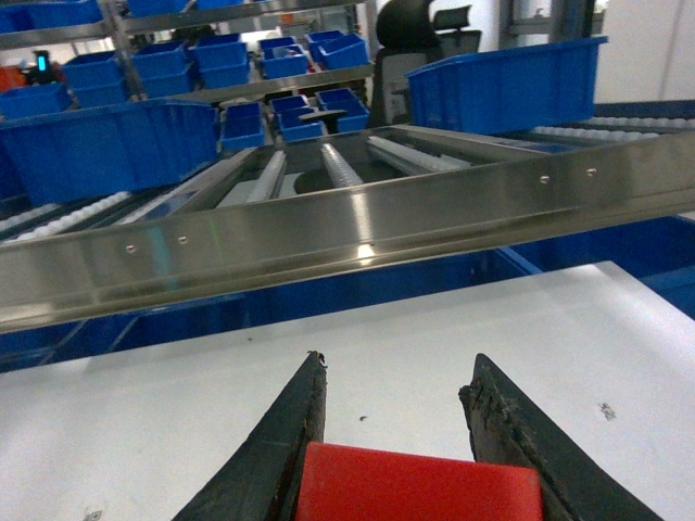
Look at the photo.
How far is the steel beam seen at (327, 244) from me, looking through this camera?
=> I'd say 496 mm.
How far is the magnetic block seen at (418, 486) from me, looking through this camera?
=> I'd say 61 mm.
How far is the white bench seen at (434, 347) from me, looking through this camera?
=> I'd say 504 mm.
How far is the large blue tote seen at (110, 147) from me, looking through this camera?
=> I'd say 879 mm.
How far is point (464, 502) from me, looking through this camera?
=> I'd say 66 mm.
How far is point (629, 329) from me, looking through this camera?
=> I'd say 490 mm.
